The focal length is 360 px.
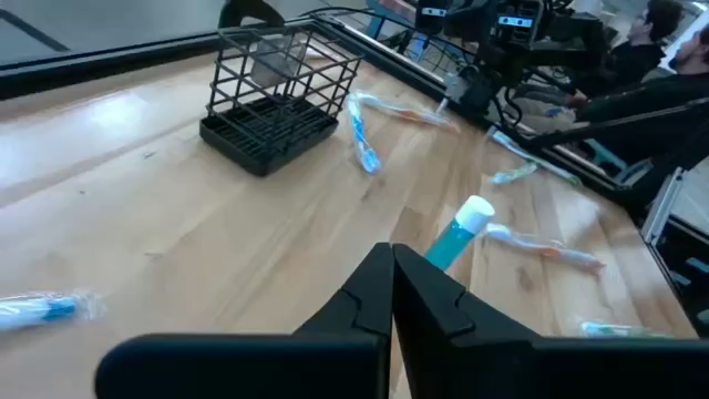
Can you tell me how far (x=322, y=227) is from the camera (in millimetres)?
289

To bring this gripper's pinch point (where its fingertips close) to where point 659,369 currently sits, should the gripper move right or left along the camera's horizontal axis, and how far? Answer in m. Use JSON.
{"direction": "right", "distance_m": 0.019}

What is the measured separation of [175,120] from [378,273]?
0.951 ft

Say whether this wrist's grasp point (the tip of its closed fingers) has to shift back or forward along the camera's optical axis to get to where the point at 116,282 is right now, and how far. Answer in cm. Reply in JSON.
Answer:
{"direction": "forward", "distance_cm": 8.5}

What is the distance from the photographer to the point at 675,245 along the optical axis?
2.317 feet

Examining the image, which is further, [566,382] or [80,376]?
[80,376]

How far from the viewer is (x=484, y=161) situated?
1.694 ft

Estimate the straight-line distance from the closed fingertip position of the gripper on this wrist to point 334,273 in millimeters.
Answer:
158

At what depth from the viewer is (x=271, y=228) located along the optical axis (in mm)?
267

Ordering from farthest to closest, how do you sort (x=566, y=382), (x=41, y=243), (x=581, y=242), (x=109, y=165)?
(x=581, y=242)
(x=109, y=165)
(x=41, y=243)
(x=566, y=382)

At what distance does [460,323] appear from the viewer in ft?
0.202

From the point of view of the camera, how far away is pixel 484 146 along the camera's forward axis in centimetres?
55.6

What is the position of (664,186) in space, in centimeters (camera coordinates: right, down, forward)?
(55.1, -2.9, 63.7)

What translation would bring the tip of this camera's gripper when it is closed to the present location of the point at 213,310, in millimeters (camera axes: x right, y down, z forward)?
(-93, 43, 96)

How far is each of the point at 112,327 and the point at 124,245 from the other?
52 mm

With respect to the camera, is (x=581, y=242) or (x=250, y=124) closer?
(x=250, y=124)

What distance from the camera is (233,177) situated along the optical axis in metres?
0.287

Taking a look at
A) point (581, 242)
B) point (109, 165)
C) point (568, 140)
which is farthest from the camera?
point (568, 140)

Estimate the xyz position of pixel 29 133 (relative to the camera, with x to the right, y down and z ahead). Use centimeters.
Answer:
(-22.1, -4.7, 23.9)

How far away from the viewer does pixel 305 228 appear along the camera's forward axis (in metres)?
0.280

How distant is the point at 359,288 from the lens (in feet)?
0.246

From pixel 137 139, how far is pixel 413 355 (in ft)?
0.917

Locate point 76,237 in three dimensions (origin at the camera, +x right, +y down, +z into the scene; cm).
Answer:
(-16.0, 2.0, 20.3)

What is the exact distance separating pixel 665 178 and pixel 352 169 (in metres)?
0.631

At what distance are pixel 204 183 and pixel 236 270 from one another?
3.20 inches

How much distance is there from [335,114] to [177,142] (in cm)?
18.5

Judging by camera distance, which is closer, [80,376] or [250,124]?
[80,376]
